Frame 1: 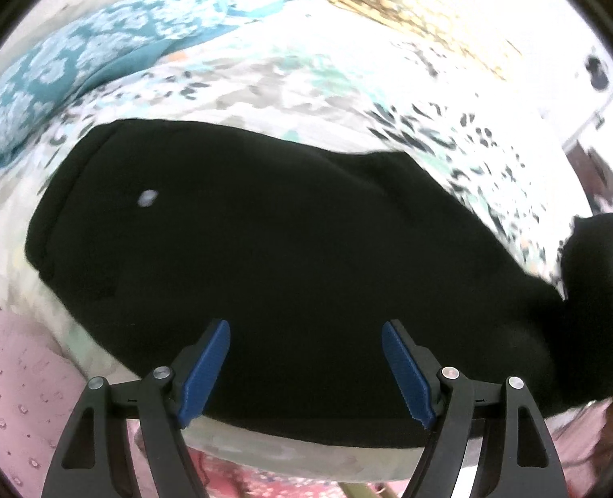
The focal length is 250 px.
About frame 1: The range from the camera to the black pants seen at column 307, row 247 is 0.171 meters.
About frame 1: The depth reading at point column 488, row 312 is 0.183 meters.
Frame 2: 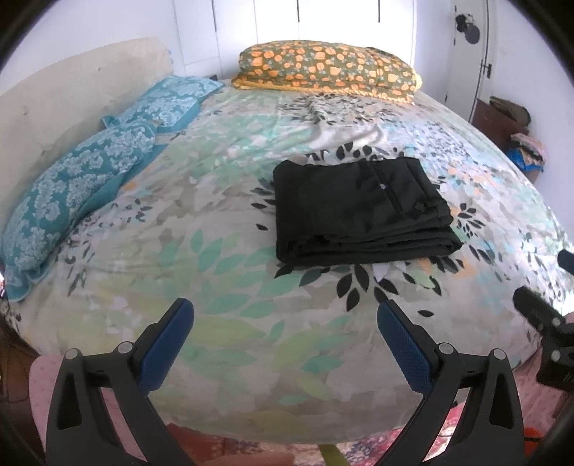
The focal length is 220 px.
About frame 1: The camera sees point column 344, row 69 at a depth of 0.361 meters.
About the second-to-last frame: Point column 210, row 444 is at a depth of 0.118 meters.
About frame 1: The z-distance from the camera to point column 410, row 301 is 0.173 meters.
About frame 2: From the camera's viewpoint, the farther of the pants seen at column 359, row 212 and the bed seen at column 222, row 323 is the pants.
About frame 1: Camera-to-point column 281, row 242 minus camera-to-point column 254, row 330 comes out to 0.027 meters.
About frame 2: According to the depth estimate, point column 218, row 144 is 0.576 meters from the camera.
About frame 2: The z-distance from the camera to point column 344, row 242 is 0.295 meters.
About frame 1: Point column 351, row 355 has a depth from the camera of 0.148 meters.
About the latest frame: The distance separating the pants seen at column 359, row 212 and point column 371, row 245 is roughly 0.055 meters.
